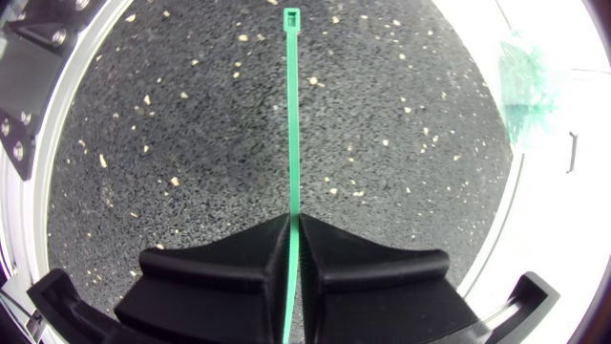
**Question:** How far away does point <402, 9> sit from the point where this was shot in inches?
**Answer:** 6.3

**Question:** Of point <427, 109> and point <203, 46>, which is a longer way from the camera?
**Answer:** point <427, 109>

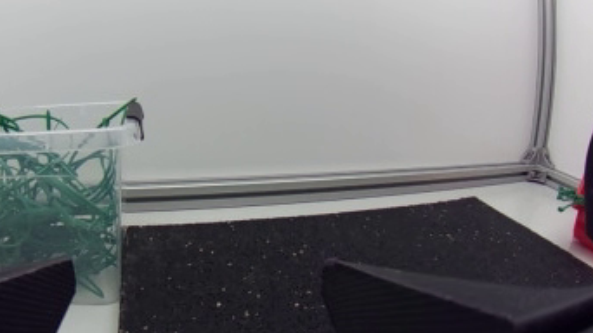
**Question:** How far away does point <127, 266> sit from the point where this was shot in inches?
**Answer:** 15.1

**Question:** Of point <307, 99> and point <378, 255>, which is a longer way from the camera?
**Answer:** point <307, 99>

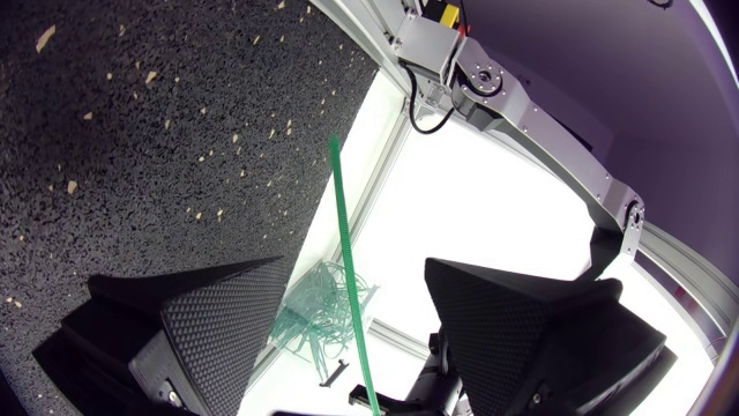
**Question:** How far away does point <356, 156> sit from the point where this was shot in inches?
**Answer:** 18.6

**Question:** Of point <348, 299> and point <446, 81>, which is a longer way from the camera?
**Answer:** point <348, 299>

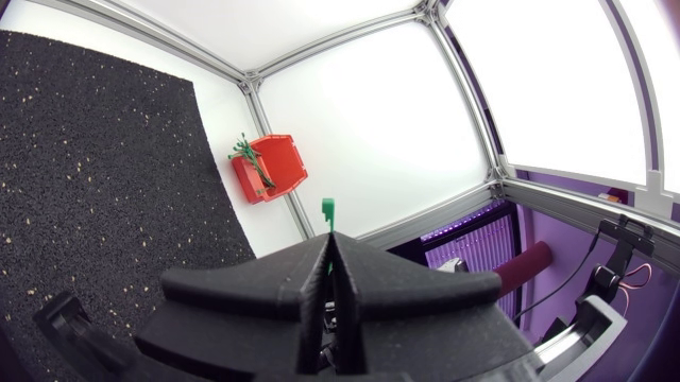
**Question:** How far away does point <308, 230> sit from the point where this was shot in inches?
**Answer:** 33.6

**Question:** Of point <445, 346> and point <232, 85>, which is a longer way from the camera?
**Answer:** point <232, 85>

